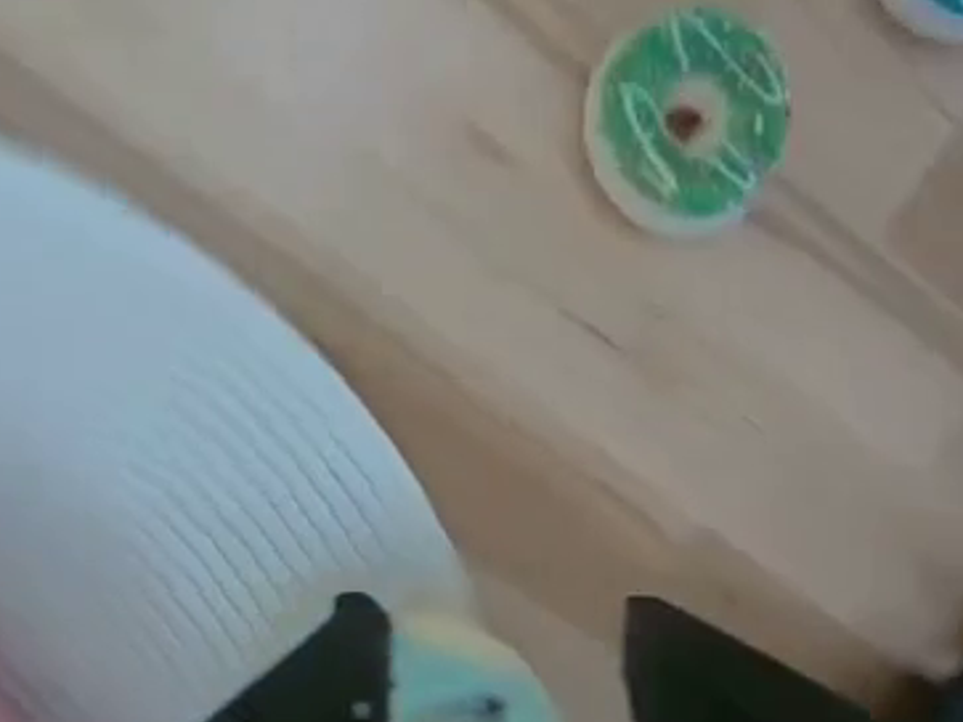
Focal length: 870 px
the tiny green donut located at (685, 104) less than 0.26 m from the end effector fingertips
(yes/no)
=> Yes.
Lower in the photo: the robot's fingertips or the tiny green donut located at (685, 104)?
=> The robot's fingertips.
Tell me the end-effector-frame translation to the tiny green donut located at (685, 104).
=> Right: 0.049 m, up: 0.068 m, forward: 0.119 m.
